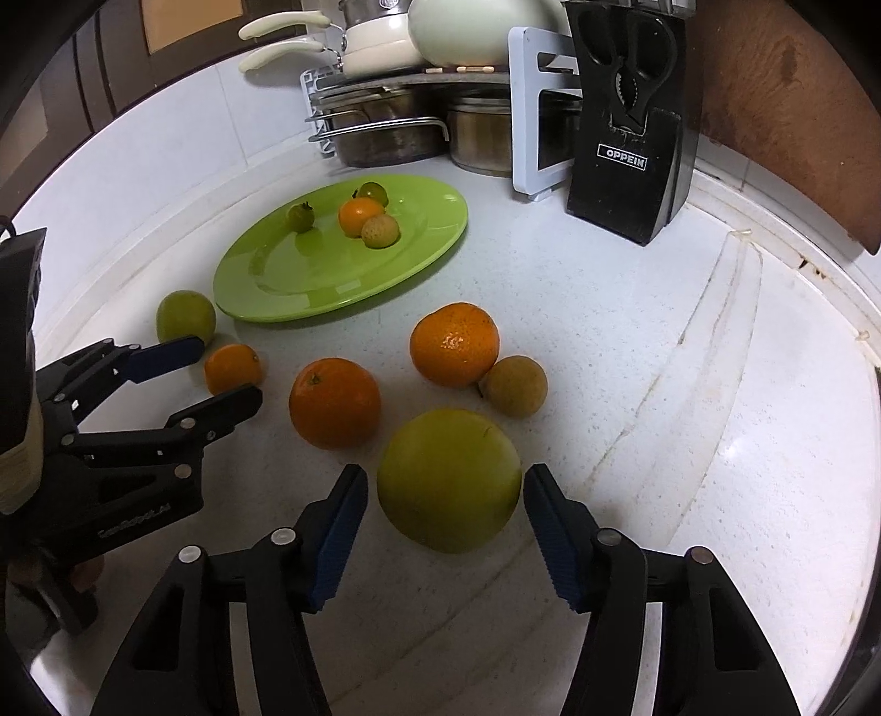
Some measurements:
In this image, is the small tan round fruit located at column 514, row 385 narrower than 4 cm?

yes

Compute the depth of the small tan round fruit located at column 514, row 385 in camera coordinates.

14.0 cm

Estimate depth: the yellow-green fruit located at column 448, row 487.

9.4 cm

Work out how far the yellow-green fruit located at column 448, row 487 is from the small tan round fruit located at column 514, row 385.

6.1 cm

